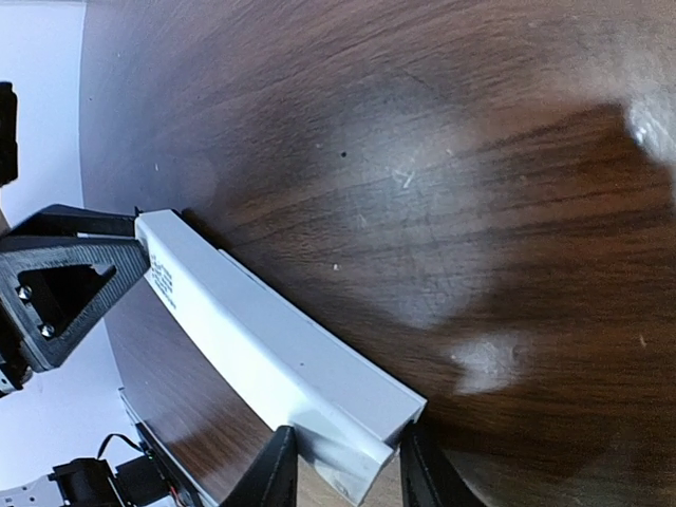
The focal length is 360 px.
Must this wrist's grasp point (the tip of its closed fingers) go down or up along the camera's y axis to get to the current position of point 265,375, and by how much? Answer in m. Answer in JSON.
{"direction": "up", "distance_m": 0.020}

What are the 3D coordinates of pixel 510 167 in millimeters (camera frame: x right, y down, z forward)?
(34, -17, 66)

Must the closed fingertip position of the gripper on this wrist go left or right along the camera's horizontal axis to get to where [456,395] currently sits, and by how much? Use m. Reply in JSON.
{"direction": "right", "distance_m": 0.027}

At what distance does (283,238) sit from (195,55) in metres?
0.103

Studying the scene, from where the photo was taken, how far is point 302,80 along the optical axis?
3.89 inches

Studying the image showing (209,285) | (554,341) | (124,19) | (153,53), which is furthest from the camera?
(124,19)

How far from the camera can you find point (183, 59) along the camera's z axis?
0.492 feet

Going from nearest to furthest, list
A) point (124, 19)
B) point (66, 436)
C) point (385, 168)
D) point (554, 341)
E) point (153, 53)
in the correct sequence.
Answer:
point (554, 341) → point (385, 168) → point (153, 53) → point (124, 19) → point (66, 436)

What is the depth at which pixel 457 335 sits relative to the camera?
8.0 centimetres

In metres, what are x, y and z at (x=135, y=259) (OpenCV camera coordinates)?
(-0.092, 0.004, 0.141)

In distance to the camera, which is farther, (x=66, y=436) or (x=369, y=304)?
(x=66, y=436)

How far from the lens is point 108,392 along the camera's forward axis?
491 millimetres

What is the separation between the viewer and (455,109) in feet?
0.233

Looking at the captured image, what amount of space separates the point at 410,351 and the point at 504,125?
6.0cm

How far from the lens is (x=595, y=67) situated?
0.162 feet

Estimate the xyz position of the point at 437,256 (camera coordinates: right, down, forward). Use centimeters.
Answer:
(2.2, 0.1, 8.1)

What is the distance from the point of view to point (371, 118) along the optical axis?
0.086 m

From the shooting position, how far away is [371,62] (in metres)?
0.082

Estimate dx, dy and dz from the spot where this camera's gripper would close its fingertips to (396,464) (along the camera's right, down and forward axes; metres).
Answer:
(0.015, 0.014, 0.008)

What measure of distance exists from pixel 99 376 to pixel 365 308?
59.2cm

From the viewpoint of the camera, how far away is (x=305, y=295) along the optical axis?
11.4cm

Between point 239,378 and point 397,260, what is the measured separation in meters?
0.062

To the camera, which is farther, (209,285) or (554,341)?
(209,285)

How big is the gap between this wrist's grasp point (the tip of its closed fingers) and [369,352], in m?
0.027

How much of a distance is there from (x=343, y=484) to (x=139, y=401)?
42.1 cm

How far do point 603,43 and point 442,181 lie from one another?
0.152 ft

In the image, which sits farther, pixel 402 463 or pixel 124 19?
pixel 124 19
